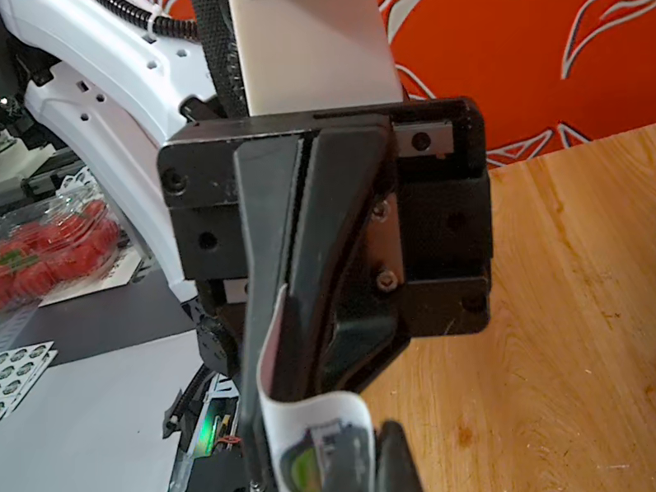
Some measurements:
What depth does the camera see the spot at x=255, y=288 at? approx. 5.4 inches
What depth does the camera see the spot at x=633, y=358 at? approx. 17.5 inches
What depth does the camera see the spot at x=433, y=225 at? approx. 7.2 inches
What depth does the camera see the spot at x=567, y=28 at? approx. 25.8 inches
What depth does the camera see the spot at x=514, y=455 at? approx. 16.9 inches
